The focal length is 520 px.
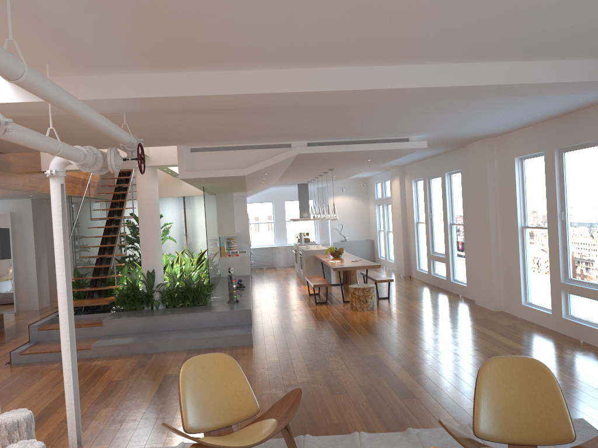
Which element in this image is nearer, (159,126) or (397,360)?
(159,126)

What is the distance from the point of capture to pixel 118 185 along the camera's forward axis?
10.5 metres

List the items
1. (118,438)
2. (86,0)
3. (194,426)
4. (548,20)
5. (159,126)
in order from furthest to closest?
(159,126)
(118,438)
(194,426)
(548,20)
(86,0)

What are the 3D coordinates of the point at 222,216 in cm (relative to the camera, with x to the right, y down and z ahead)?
(-173, -17, 1172)

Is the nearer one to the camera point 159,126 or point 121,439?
point 121,439

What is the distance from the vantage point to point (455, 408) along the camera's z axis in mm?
4371

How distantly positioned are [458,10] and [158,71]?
6.81 ft

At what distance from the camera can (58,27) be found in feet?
9.16

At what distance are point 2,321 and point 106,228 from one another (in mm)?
2337

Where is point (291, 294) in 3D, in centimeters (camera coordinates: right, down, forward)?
(-15, 150, 1094)

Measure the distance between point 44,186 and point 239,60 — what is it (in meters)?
5.51

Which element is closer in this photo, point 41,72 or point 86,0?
point 86,0

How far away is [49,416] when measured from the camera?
472 cm

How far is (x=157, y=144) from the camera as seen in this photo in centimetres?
669

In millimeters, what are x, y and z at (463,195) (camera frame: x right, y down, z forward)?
(2960, -519, 9292)

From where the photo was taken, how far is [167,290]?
8012 millimetres

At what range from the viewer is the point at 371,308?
8754 millimetres

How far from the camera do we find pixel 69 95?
2822mm

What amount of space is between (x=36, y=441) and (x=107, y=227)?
21.6 ft

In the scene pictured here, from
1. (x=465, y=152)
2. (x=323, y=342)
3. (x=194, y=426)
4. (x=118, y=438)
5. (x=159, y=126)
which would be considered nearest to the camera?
(x=194, y=426)

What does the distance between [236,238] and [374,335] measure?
25.5ft

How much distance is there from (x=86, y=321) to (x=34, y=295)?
162 inches

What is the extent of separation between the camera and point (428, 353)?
6036mm
